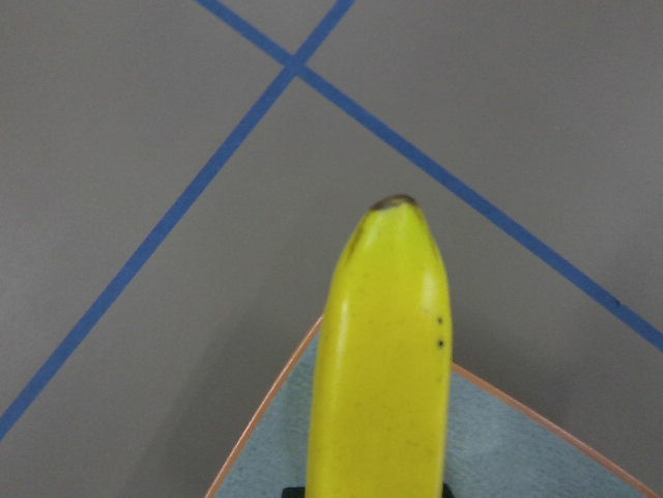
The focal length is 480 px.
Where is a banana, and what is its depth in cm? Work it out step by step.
Pixel: (383, 363)
Opposite edges: (319, 343), (451, 353)
Apparent size = √((451 − 319)² + (353 − 343)²) = 132 px
Real size ≈ 4.0 cm
Distance = focal length × real size ÷ apparent size = 480 × 4.0 ÷ 132 = 14.5 cm
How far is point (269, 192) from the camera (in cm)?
33.0
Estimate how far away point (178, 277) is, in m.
0.323
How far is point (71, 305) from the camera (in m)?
0.320
